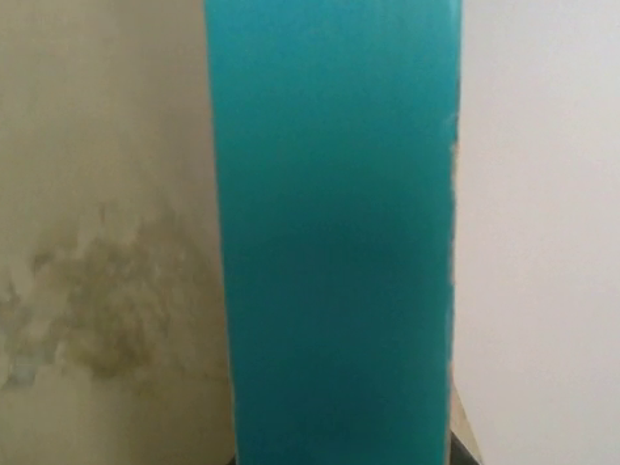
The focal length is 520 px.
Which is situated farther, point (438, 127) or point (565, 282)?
point (565, 282)

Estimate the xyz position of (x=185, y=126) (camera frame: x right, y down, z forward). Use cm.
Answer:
(-8.6, -7.4, 37.1)

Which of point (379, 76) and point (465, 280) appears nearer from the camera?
point (379, 76)

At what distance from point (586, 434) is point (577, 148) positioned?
31.9 cm

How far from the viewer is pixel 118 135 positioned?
12.75 inches

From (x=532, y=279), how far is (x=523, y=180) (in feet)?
0.354

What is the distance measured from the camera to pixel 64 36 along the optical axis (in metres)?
0.314

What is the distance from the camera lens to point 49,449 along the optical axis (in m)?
0.237

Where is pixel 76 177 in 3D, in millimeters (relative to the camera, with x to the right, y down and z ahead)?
(-127, -30, 292)

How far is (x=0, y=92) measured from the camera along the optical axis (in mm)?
274

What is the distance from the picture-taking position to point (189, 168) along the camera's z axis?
1.188 ft

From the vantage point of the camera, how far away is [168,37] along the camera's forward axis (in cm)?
38.4

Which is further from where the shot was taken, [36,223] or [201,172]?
[201,172]

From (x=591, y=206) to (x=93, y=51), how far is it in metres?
0.444

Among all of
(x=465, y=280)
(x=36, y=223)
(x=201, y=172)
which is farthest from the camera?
(x=465, y=280)

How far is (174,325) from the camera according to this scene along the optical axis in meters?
0.313

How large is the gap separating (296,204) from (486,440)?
65.4 centimetres

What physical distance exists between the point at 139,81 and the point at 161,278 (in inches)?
5.20

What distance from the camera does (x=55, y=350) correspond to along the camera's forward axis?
251mm

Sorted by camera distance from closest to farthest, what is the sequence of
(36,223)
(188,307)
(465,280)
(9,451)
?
(9,451), (36,223), (188,307), (465,280)

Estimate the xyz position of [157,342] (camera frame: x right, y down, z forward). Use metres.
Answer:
(-0.087, 0.064, 0.300)

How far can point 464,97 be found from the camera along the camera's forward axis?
524 millimetres

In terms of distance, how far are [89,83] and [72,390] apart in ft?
0.586
